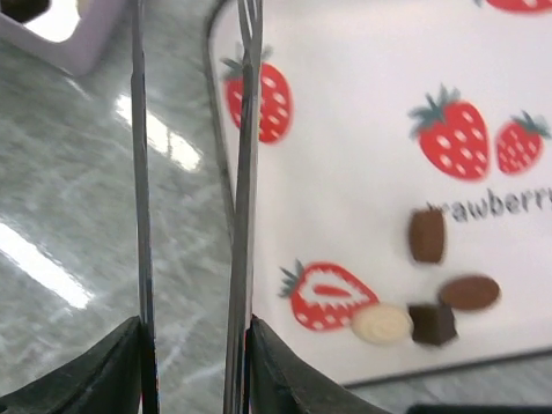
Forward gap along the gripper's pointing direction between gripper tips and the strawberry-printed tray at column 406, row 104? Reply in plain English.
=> Along where the gripper points, the separation between its tips and the strawberry-printed tray at column 406, row 104 is 19.6 cm.
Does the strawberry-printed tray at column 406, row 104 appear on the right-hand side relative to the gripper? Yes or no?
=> Yes.
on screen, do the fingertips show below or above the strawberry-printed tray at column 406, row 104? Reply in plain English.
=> In the picture, the fingertips are below the strawberry-printed tray at column 406, row 104.
